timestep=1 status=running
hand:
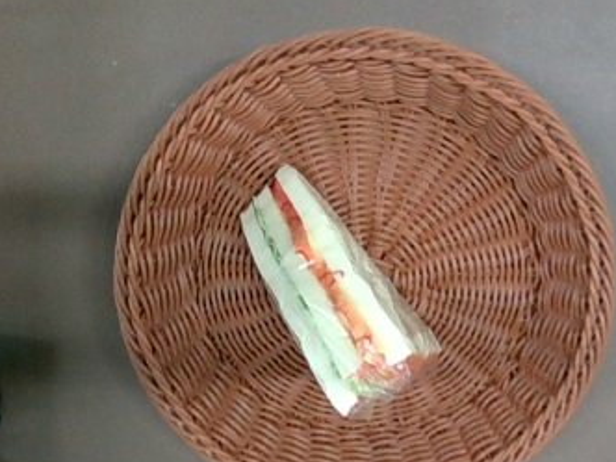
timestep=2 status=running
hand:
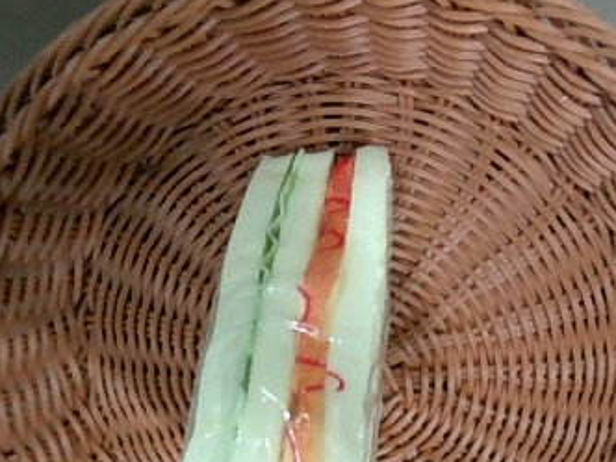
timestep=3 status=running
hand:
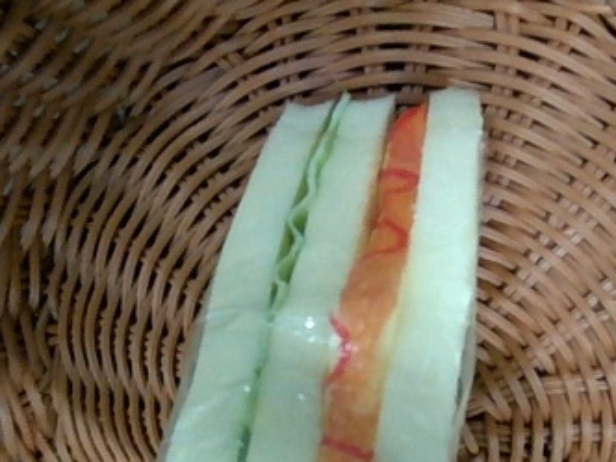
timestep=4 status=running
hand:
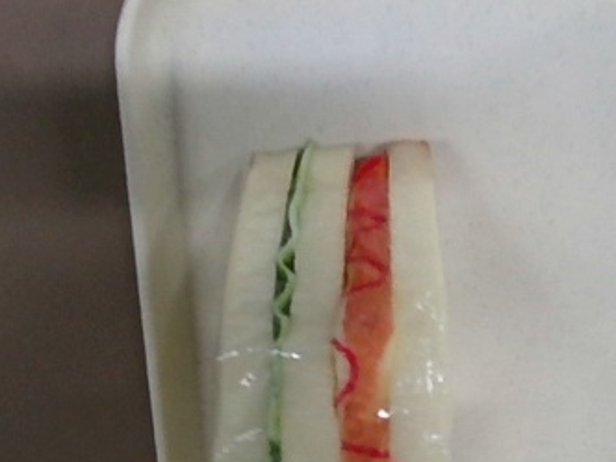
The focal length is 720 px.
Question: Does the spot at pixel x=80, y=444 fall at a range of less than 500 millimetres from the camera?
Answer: yes

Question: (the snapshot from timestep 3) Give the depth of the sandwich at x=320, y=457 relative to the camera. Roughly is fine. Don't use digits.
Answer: one hundred sixteen millimetres

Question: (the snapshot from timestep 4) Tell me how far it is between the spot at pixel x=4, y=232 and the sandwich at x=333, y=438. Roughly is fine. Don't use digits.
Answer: one hundred twenty-four millimetres

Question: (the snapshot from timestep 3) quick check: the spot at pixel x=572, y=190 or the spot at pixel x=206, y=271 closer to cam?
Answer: the spot at pixel x=572, y=190

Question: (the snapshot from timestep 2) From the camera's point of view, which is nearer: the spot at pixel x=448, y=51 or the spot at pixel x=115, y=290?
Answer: the spot at pixel x=448, y=51

